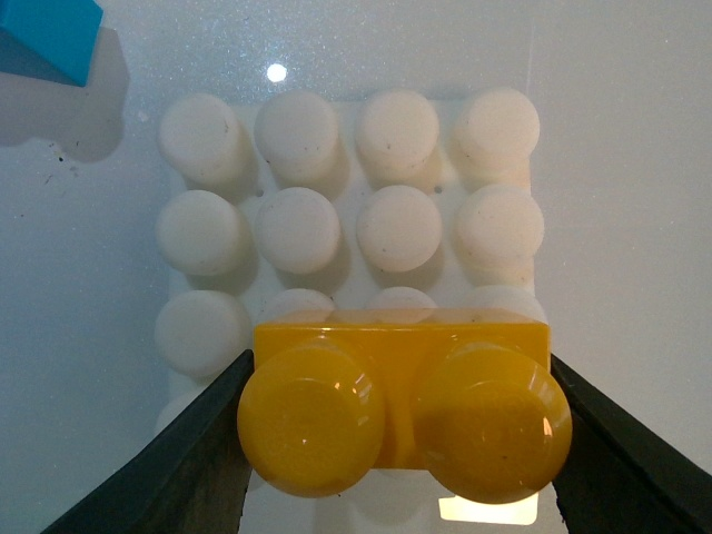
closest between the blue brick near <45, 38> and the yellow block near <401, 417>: the yellow block
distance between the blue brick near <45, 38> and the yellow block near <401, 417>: 16.1 cm
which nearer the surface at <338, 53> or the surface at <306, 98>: the surface at <306, 98>
